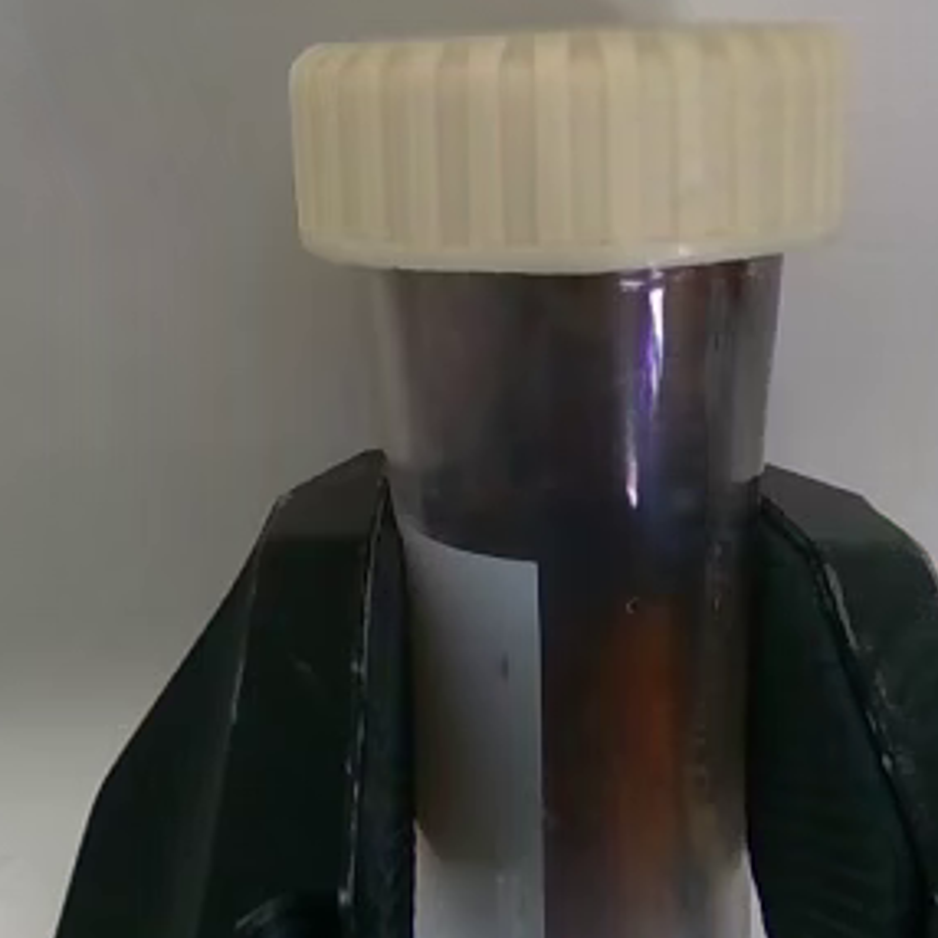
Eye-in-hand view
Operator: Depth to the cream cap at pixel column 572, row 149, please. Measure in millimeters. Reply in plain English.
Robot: The z-distance from the camera to the cream cap at pixel column 572, row 149 is 68 mm.
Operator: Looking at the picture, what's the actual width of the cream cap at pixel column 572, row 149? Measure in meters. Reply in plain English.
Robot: For the cream cap at pixel column 572, row 149, the width is 0.013 m.
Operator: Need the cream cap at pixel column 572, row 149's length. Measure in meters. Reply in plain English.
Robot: Measured end to end, the cream cap at pixel column 572, row 149 is approximately 0.032 m.
